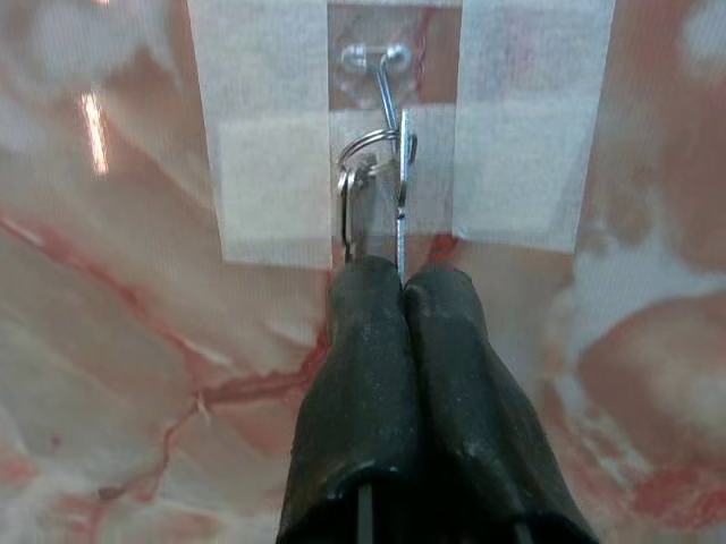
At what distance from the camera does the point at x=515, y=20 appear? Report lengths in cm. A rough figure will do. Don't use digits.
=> ten centimetres
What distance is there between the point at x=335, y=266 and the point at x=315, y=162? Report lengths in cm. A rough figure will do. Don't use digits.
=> three centimetres
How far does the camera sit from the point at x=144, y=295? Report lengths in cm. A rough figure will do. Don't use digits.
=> fourteen centimetres
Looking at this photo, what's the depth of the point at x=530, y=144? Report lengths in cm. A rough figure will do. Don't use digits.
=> eleven centimetres
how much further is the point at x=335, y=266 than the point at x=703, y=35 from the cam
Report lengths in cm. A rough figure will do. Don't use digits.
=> three centimetres
